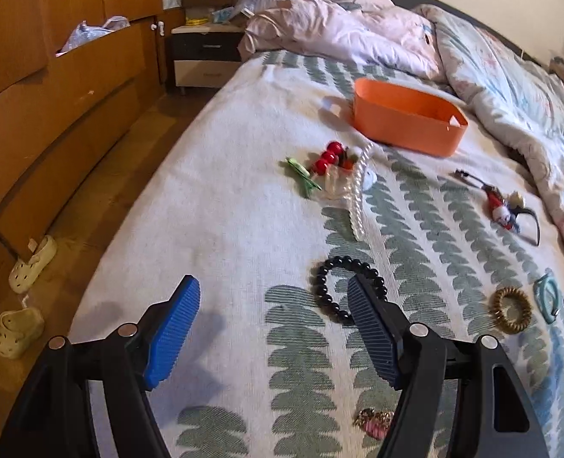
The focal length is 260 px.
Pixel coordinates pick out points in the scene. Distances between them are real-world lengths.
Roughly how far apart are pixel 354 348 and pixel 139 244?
20.8cm

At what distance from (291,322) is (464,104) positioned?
0.816 m

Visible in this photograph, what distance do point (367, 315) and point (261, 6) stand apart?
49.69 inches

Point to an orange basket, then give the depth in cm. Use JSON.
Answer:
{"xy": [408, 121], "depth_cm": 33.0}

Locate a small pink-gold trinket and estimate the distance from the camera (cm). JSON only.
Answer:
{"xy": [374, 419], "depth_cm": 14.0}

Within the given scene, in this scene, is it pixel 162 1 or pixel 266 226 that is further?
pixel 162 1

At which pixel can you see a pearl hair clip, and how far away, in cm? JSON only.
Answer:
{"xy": [357, 202], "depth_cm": 24.6}

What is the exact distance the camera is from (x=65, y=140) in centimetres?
55.8

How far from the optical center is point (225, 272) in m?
0.204

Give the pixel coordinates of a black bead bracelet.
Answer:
(332, 287)

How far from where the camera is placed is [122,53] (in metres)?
0.638

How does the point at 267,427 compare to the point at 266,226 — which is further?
the point at 266,226

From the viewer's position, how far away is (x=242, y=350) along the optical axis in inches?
6.59

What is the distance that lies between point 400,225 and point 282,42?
74.8cm

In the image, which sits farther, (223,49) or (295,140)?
(223,49)

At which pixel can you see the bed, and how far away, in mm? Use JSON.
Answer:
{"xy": [225, 232], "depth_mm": 230}

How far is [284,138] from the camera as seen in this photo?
337mm

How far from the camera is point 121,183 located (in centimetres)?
84.8

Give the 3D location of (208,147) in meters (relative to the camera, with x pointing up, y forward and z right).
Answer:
(0.107, 0.326, -0.097)

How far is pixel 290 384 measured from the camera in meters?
0.158

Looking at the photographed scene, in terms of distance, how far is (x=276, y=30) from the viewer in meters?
0.676

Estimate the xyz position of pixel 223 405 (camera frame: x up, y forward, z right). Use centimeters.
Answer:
(-11.5, 14.0, -3.6)
